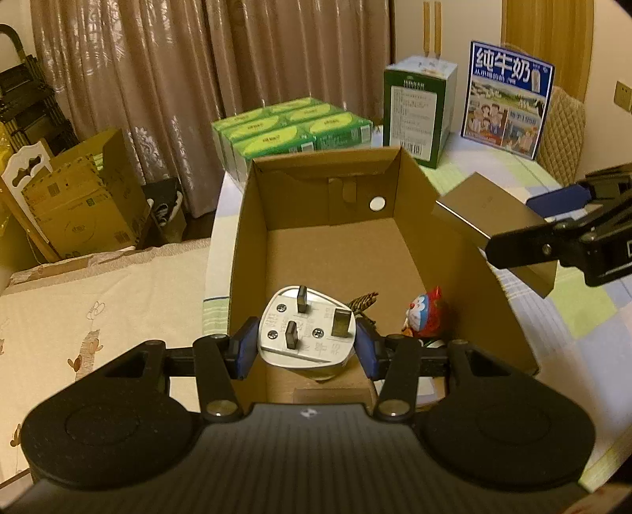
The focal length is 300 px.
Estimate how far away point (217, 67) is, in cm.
114.7
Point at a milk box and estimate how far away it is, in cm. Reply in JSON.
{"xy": [509, 99], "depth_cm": 54.0}
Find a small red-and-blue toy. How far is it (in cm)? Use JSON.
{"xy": [422, 314], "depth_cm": 27.2}
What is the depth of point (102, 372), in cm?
6.5
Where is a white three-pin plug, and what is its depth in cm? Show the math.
Location: (306, 336)
Edges: (262, 317), (353, 348)
Size in pixels = √((353 − 262)² + (348 − 317)²) = 96 px
Actual size ≈ 4.8 cm
Depth = focal length × actual size ÷ size in pixels = 300 × 4.8 ÷ 96 = 15.0 cm
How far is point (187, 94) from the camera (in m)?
1.26
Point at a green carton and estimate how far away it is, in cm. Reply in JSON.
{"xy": [418, 106], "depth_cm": 50.0}
